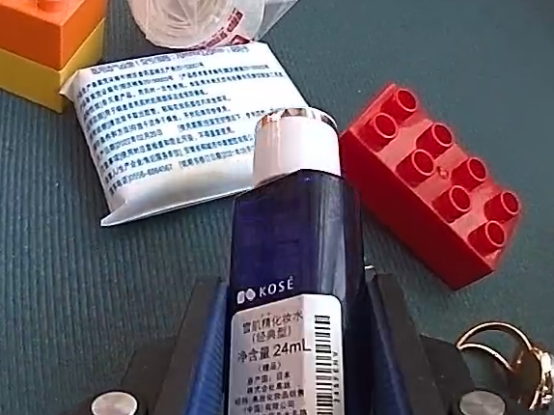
Is the breadth of the white cap located at (297, 139) smaller than 47 mm? Format: JSON
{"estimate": true}
Please identify which of the white packet located at (168, 126) and the blue Kose lotion bottle located at (297, 362) is nearest the camera. Format: JSON
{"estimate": "blue Kose lotion bottle"}
